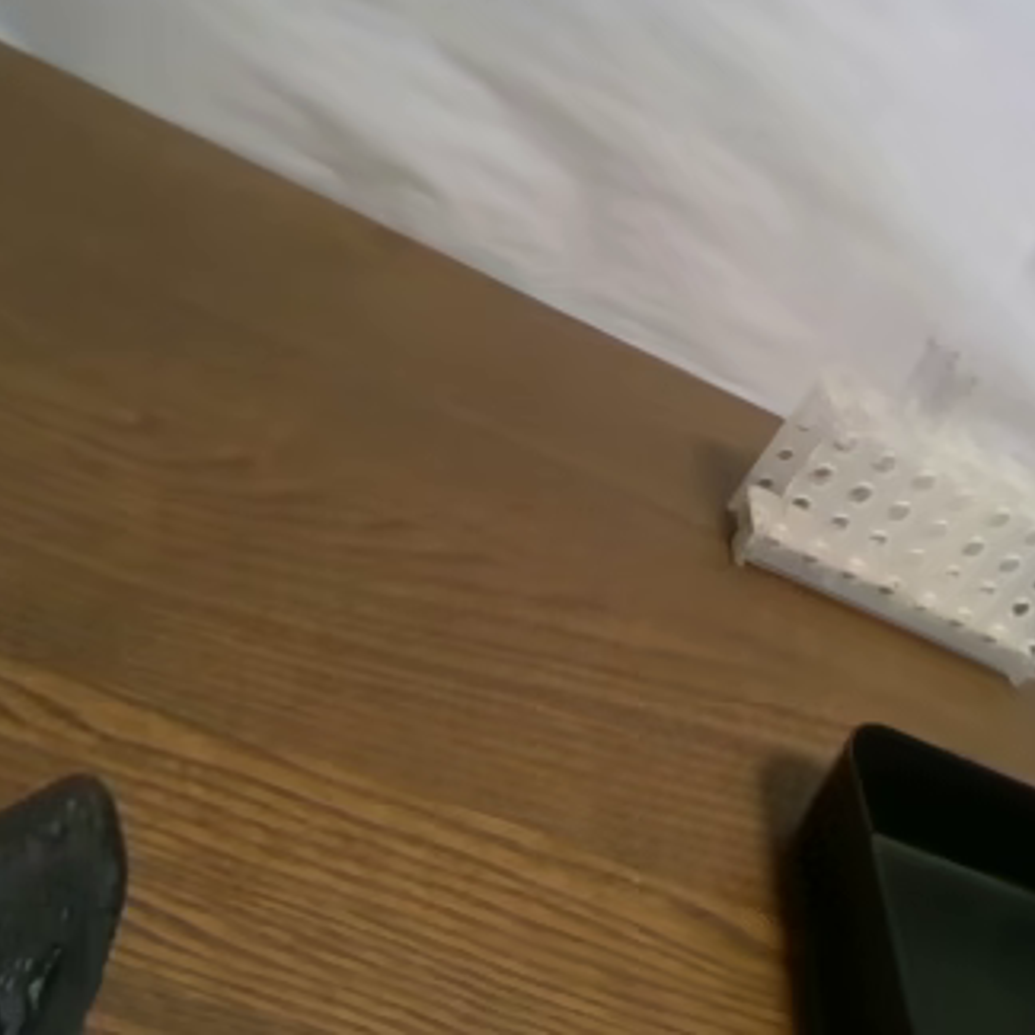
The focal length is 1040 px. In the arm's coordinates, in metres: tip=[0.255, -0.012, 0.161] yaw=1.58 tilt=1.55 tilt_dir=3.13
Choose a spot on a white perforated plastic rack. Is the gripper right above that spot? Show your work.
White perforated plastic rack: at (940, 535)
Going straight down, the gripper lands: below the picture
Gap right in the picture ≈ 0.211 m
Gap up in the picture ≈ 0.367 m
Picture right, in the arm's axes = (cos(yaw), sin(yaw)) = (cos(1.58), sin(1.58)) = (-0.009, 1.000)
Picture up, in the arm's axes = (-sin(yaw), cos(yaw)) = (-1.000, -0.009)
Move = gap right * picture right + gap up * picture up = 0.211 * (-0.009, 1.000) + 0.367 * (-1.000, -0.009) = (-0.369, 0.208) m
Goal = tip + move = (0.255, -0.012) + (-0.369, 0.208) = (-0.114, 0.196) m
Distance to move = sqrt((-0.369)^2 + 0.208^2) = 0.424 m
Lined up (within 0.02 m)? 0.424 >= 0.02, so no
